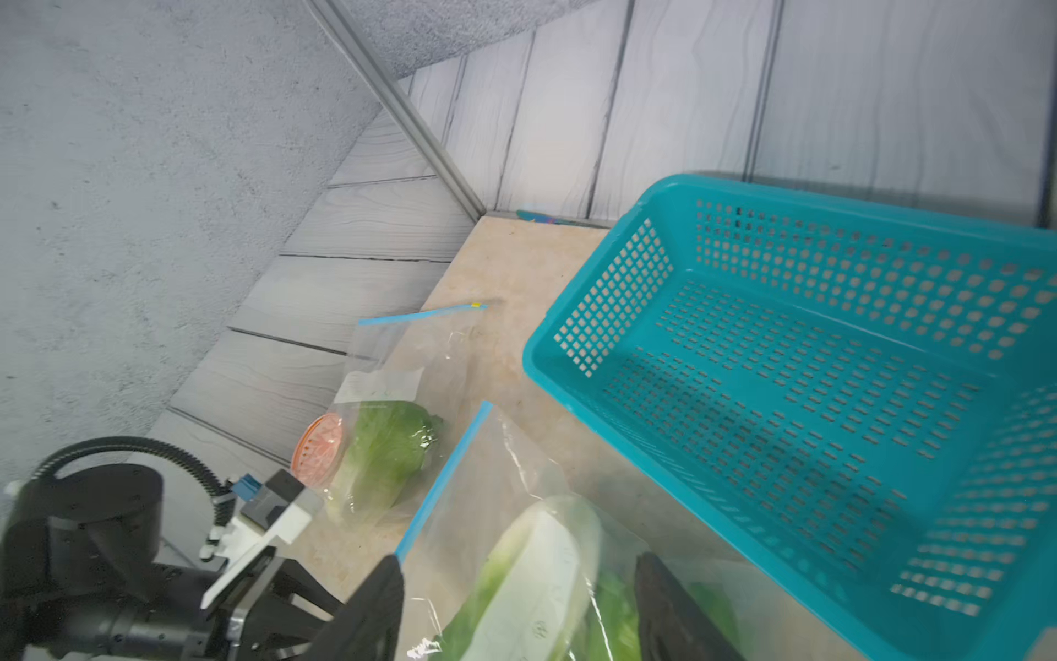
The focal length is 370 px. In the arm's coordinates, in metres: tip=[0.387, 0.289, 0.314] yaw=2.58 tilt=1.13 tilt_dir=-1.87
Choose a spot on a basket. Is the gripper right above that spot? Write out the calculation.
Basket: pixel (805, 350)
Going straight down, the gripper lands at: (693, 603)
Error right in the picture ≈ 0.143 m
Error up in the picture ≈ 0.183 m
Picture right, in the arm's axes = (cos(yaw), sin(yaw)) = (cos(2.58), sin(2.58)) = (-0.846, 0.533)
Picture up, in the arm's axes = (-sin(yaw), cos(yaw)) = (-0.533, -0.846)
Move = error right · picture right + error up · picture up = 0.143 · (-0.846, 0.533) + 0.183 · (-0.533, -0.846) = (-0.219, -0.079) m
Target = tip + move = (0.387, 0.289) + (-0.219, -0.079) = (0.168, 0.210) m
Distance to move = √((-0.219)² + (-0.079)²) = 0.233 m
Lined up (within 0.02 m)? 0.233 ≥ 0.02, so no
